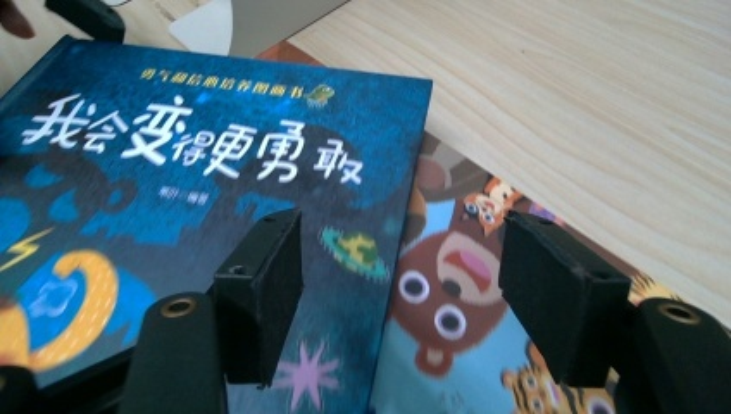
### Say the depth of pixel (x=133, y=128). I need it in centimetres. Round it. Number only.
18

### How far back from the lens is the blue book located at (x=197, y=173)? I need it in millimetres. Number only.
164

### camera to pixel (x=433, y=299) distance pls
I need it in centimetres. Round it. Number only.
14

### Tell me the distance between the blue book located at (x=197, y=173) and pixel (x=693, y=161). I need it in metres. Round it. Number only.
0.25

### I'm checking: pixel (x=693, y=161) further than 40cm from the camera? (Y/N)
N

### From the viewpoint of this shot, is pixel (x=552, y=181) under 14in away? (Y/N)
Y

